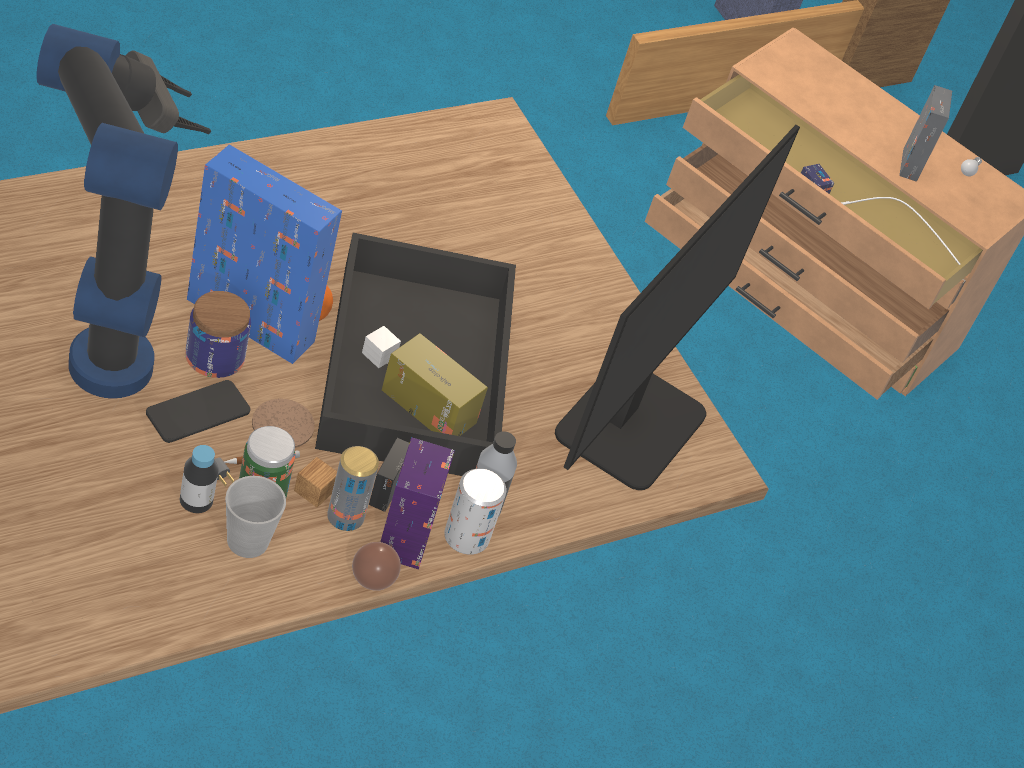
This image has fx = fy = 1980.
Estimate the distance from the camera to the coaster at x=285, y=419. It's roughly 9.5 feet from the lens.
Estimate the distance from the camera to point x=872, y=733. It's roughly 12.2 feet from the lens.
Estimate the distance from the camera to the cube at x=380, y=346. It's roughly 9.8 feet from the lens.
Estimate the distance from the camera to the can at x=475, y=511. It's roughly 9.0 feet from the lens.
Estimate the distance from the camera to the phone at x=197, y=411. It's roughly 9.4 feet from the lens.
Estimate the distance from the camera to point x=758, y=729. It's roughly 12.1 feet from the lens.
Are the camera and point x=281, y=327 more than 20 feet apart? No.
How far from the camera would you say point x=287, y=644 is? 11.7 feet from the camera.
